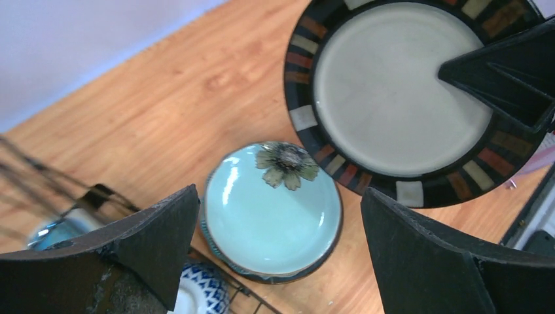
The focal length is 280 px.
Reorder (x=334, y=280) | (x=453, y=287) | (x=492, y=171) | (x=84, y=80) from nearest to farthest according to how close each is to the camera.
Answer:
(x=453, y=287) < (x=492, y=171) < (x=334, y=280) < (x=84, y=80)

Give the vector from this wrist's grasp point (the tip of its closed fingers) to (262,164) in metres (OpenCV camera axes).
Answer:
(-0.029, -0.010, 0.288)

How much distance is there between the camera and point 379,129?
0.913ft

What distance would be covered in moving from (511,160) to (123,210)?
0.484 metres

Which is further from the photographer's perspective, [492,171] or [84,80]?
[84,80]

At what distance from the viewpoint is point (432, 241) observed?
3.20 inches

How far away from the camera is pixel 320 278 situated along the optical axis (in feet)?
1.392

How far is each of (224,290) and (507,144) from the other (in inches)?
13.63

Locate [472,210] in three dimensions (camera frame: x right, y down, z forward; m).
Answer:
(0.326, 0.088, 0.482)

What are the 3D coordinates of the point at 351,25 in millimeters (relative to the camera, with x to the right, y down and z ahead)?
(61, -118, 248)

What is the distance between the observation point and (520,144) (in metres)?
0.203

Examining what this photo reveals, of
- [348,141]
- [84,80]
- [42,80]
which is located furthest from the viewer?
[84,80]

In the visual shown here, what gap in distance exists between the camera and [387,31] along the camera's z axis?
0.236 meters

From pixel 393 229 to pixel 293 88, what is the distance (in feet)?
0.725

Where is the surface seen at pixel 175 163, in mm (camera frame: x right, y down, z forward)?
(-181, 7, 475)

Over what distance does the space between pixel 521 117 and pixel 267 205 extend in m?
0.309

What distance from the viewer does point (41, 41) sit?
429 mm

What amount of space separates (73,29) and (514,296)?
597mm

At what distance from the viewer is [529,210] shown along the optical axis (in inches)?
19.29

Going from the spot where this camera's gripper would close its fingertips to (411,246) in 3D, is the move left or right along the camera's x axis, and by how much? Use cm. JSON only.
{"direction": "right", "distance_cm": 4.4}

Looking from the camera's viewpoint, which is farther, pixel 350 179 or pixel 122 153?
pixel 122 153

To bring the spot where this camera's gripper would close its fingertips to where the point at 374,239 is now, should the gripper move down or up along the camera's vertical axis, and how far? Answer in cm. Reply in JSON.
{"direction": "down", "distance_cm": 1.9}

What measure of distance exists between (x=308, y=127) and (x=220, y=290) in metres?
0.235

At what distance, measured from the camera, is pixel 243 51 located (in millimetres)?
573

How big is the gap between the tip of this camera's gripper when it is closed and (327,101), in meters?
0.172

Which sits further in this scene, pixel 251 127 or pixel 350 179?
pixel 251 127

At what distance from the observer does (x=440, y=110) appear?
24.1 centimetres
